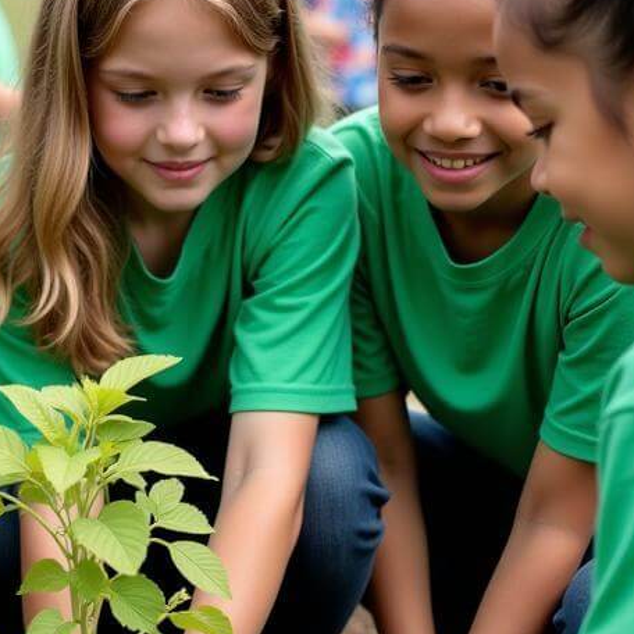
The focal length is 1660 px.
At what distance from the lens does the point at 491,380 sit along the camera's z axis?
2.50 metres

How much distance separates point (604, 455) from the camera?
56.1 inches

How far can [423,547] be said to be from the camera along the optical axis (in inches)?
104

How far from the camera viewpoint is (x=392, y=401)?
2645 mm

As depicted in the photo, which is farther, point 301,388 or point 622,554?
point 301,388

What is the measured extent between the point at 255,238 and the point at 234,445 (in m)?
0.31

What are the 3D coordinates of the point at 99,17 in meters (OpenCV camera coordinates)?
(-0.30, -0.41, 2.25)

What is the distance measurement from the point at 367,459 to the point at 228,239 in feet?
1.27

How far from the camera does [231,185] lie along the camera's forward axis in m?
2.51

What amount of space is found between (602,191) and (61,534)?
0.84 meters

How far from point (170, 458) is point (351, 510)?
2.24 ft

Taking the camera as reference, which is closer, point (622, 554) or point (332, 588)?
point (622, 554)

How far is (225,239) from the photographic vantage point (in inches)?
98.3

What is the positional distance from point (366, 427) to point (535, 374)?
0.30 m

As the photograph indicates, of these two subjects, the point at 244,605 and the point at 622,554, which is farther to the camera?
the point at 244,605

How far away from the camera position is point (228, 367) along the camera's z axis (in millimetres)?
2546

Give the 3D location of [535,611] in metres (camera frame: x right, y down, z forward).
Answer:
(0.30, 0.41, 2.31)

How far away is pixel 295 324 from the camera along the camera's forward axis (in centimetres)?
239

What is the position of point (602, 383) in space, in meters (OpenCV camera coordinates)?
(0.38, 0.09, 2.28)

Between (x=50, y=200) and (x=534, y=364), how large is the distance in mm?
754

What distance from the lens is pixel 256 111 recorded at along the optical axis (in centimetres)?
235
